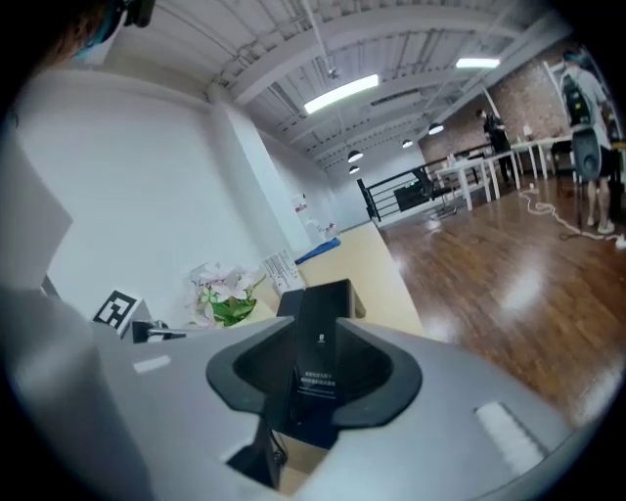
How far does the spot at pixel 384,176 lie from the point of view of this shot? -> Depth: 4.535 metres.
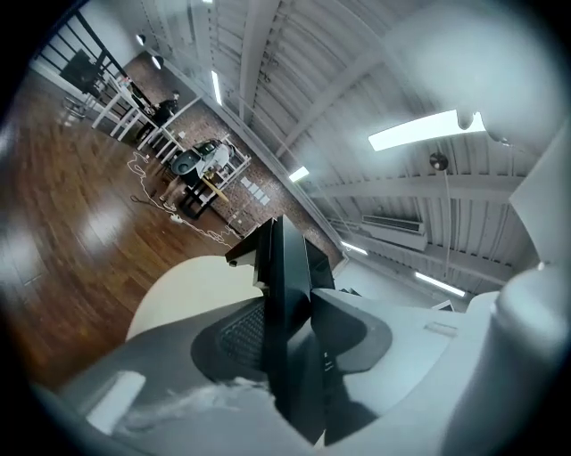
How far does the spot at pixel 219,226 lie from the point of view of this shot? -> Depth: 3.236 metres.
